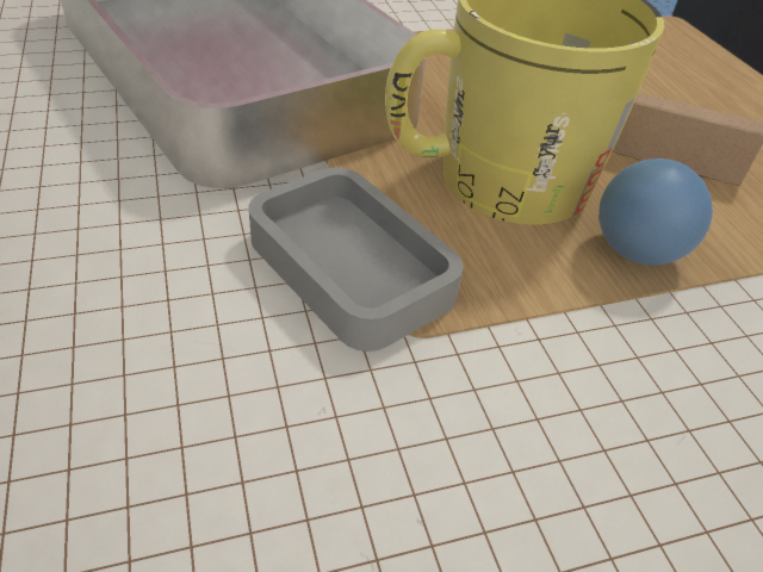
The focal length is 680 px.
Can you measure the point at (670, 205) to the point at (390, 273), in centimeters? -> 11.6 cm
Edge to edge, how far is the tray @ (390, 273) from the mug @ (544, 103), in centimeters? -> 2.4 cm
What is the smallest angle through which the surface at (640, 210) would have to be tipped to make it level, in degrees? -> 61 deg
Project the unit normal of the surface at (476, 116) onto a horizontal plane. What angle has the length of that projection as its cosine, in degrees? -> 4 deg
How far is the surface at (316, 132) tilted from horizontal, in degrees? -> 90 deg
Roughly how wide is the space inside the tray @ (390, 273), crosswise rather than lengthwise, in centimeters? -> 4.5 cm
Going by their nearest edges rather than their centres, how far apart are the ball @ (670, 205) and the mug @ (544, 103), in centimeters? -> 0.9 cm
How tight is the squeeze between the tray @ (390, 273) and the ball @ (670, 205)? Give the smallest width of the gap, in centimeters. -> 6.9 cm
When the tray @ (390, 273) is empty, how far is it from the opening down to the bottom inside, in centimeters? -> 1.2 cm
